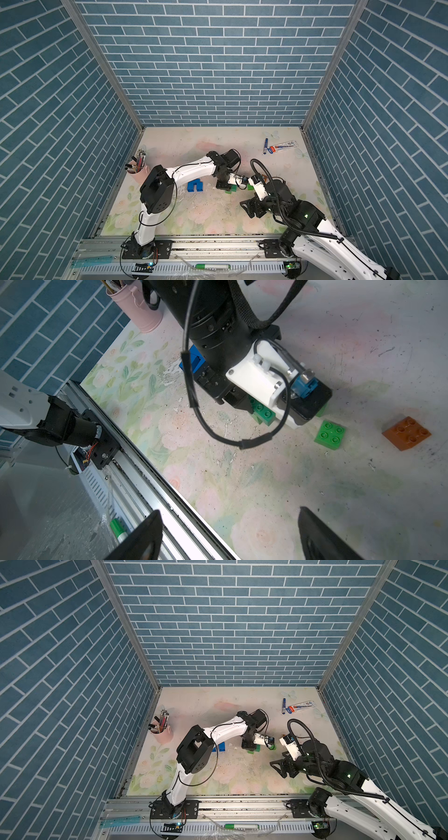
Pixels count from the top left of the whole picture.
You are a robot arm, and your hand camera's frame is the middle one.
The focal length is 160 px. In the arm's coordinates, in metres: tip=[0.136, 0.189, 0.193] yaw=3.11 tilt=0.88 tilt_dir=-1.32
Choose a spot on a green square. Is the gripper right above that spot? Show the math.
Green square: at (330, 435)
Spot straight below the gripper: (262, 499)
Gap right in the picture ≈ 0.109 m
Gap up in the picture ≈ 0.087 m
Picture right, in the arm's axes = (cos(yaw), sin(yaw)) = (cos(3.11), sin(3.11)) = (-1.000, 0.032)
Picture up, in the arm's axes = (-sin(yaw), cos(yaw)) = (-0.032, -1.000)
Move = gap right × picture right + gap up × picture up = 0.109 × (-1.000, 0.032) + 0.087 × (-0.032, -1.000) = (-0.112, -0.084) m
Goal = tip + move = (0.136, 0.189) + (-0.112, -0.084) = (0.024, 0.105) m
Distance to move = √((-0.112)² + (-0.084)²) = 0.140 m
Lined up (within 0.02 m)? 0.140 ≥ 0.02, so no
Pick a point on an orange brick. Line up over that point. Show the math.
Orange brick: at (406, 432)
Spot straight below the gripper: (262, 499)
Gap right in the picture ≈ 0.199 m
Gap up in the picture ≈ 0.083 m
Picture right, in the arm's axes = (cos(yaw), sin(yaw)) = (cos(3.11), sin(3.11)) = (-1.000, 0.032)
Picture up, in the arm's axes = (-sin(yaw), cos(yaw)) = (-0.032, -1.000)
Move = gap right × picture right + gap up × picture up = 0.199 × (-1.000, 0.032) + 0.083 × (-0.032, -1.000) = (-0.202, -0.077) m
Goal = tip + move = (0.136, 0.189) + (-0.202, -0.077) = (-0.066, 0.112) m
Distance to move = √((-0.202)² + (-0.077)²) = 0.216 m
Lined up before the move (within 0.02 m)? 0.216 ≥ 0.02, so no
